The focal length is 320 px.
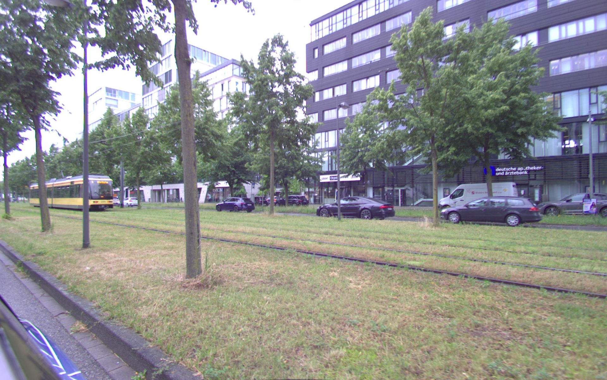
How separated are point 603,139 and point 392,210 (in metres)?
25.4

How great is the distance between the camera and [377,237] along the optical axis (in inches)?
400

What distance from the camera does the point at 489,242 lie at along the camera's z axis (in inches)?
346

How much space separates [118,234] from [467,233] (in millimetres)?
13042

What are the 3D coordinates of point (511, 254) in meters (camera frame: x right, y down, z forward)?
(4.74, 1.42, 7.04)

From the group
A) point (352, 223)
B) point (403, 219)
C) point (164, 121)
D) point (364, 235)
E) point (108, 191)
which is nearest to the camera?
point (364, 235)

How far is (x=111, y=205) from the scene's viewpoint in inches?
1098

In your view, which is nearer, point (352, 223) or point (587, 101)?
point (352, 223)

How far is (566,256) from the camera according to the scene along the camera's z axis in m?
6.64

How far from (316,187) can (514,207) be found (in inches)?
1345

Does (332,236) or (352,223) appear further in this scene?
(352,223)

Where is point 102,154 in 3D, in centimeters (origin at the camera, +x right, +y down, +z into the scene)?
(-2321, -400, 3738)

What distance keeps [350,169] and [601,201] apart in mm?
16591

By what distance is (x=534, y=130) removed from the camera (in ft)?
63.5

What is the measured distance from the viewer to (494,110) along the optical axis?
12.1 metres

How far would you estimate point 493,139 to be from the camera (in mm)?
22333

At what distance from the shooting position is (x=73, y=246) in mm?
8584

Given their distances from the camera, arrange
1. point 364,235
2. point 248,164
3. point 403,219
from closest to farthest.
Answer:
point 364,235 → point 403,219 → point 248,164

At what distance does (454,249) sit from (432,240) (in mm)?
1522

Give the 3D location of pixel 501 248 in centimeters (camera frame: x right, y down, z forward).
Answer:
(503, 144, 783)

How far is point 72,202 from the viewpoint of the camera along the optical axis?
2993 centimetres

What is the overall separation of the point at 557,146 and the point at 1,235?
4050 cm

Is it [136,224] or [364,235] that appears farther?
[136,224]
